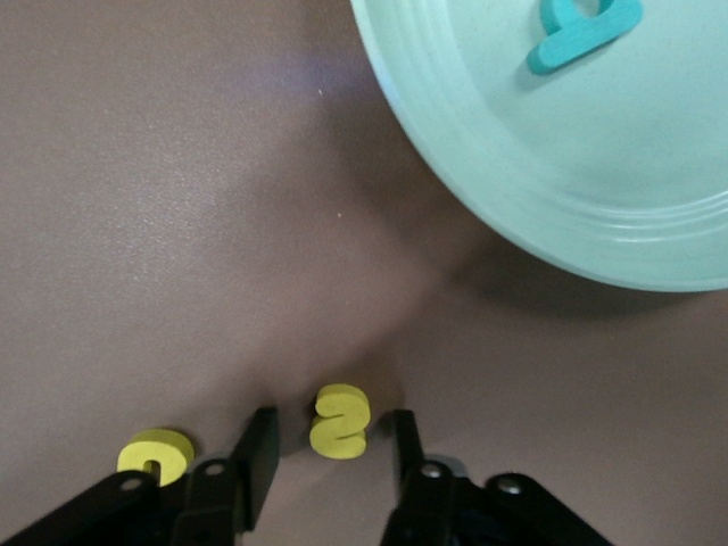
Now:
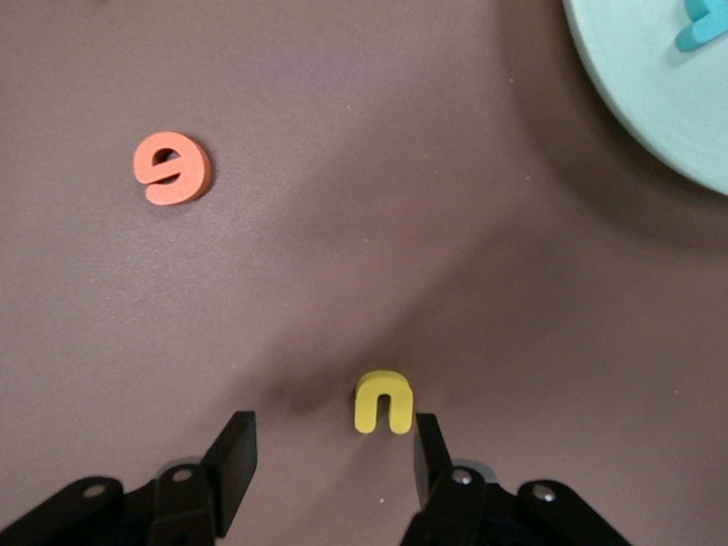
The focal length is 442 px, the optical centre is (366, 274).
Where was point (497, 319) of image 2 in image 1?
[304, 373]
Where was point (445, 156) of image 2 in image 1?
[241, 178]
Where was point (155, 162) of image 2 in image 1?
out of view
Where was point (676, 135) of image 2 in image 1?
[519, 177]
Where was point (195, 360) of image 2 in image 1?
out of view
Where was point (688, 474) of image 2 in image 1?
out of view
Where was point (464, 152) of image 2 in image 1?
[265, 176]
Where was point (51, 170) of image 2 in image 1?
out of view
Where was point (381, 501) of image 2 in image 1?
out of view
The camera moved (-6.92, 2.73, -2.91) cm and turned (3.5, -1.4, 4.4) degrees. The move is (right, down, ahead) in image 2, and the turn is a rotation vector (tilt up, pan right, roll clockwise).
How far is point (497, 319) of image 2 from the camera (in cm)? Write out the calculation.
Same point in image 1: (304, 373)
Lens distortion: small
Corrected for the turn = (304, 373) rotated by (-3.5, 1.4, -4.4) degrees = (323, 406)
Shift in x = 323 - 497 = -174 px
Pixels from centre = 323 - 366 = -43 px
Depth = (focal length · move right - pixels from centre · move ahead) / shift = (442 · (-6.92) - (-43) · (-2.91)) / (-174) = (-3058.64 - 125.13) / (-174) = -3183.77 / (-174) = 18.3 cm
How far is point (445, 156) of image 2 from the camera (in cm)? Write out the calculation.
Same point in image 1: (241, 178)
Lens distortion: small
Corrected for the turn = (241, 178) rotated by (-3.5, 1.4, -4.4) degrees = (248, 216)
Shift in x = 248 - 445 = -197 px
Pixels from centre = 248 - 366 = -118 px
Depth = (focal length · move right - pixels from centre · move ahead) / shift = (442 · (-6.92) - (-118) · (-2.91)) / (-197) = (-3058.64 - 343.38) / (-197) = -3402.02 / (-197) = 17.3 cm
